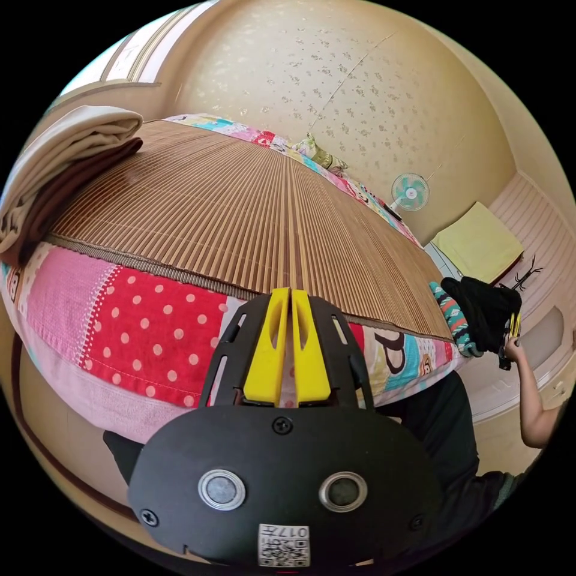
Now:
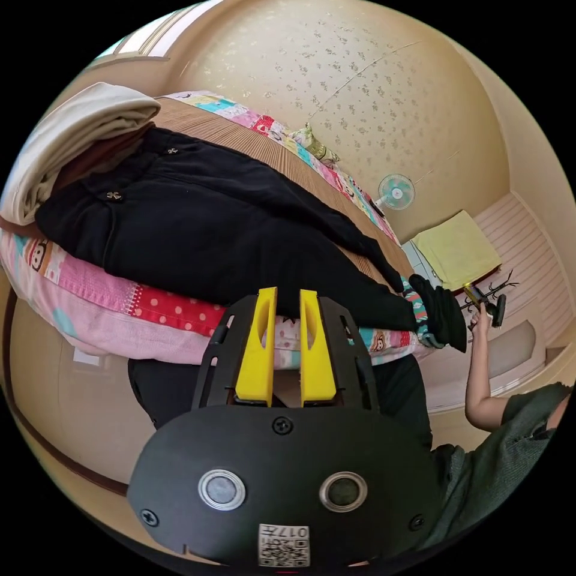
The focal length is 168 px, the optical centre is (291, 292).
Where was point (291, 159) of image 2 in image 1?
[298, 168]
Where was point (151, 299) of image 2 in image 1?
[106, 350]
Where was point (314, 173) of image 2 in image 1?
[325, 180]
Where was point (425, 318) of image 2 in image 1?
[465, 326]
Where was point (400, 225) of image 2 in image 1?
[419, 226]
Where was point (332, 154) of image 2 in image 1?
[339, 162]
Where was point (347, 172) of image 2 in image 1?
[357, 179]
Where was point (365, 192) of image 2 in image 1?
[378, 197]
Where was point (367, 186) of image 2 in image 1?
[379, 191]
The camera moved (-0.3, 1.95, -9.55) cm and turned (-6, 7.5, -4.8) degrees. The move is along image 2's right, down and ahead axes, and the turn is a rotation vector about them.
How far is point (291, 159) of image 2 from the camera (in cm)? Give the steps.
Same point in image 1: (298, 168)
Lens distortion: too large to triangulate
Depth by eye: about 73.2 cm
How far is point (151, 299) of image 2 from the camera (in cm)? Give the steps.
Same point in image 1: (106, 350)
Lens distortion: too large to triangulate
Depth by eye: about 16.3 cm
